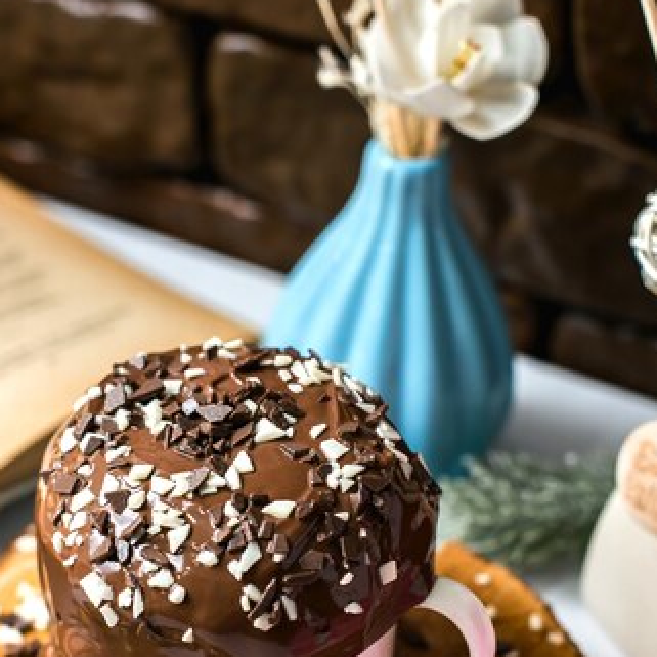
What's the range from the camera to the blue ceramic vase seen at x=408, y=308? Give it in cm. 75.3 cm
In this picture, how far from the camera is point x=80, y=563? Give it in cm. 62.3 cm
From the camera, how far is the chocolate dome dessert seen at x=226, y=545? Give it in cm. 61.5 cm
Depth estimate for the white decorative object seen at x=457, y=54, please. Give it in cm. 71.1 cm
